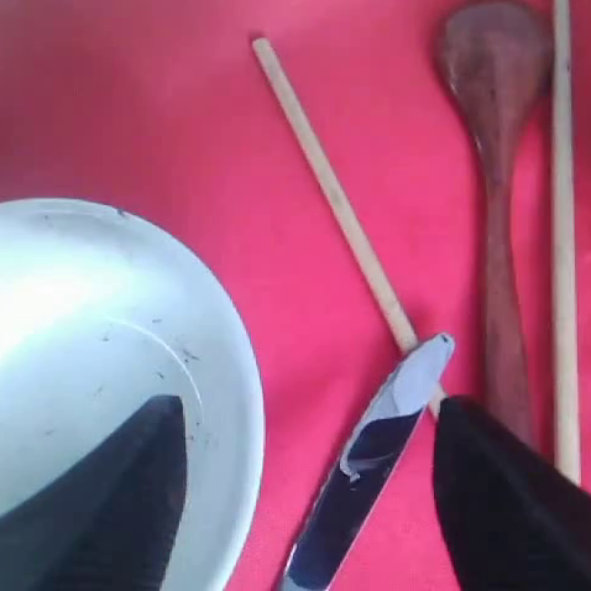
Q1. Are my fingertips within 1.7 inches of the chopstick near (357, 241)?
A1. nope

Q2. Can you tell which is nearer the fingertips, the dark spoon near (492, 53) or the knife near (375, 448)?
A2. the knife

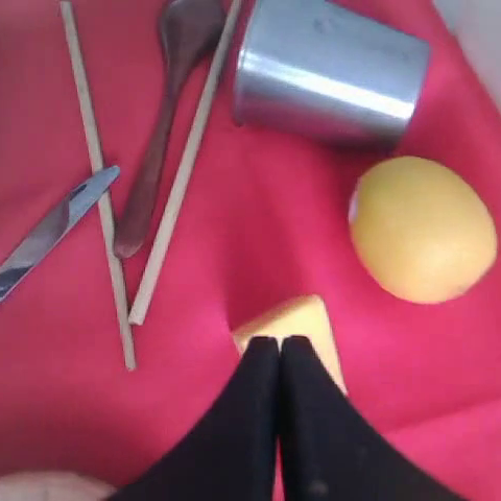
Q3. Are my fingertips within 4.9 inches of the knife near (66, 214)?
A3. nope

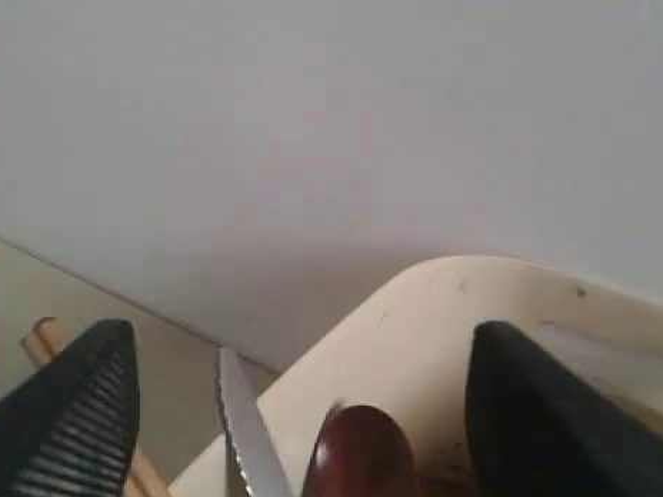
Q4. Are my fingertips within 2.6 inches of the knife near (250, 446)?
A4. nope

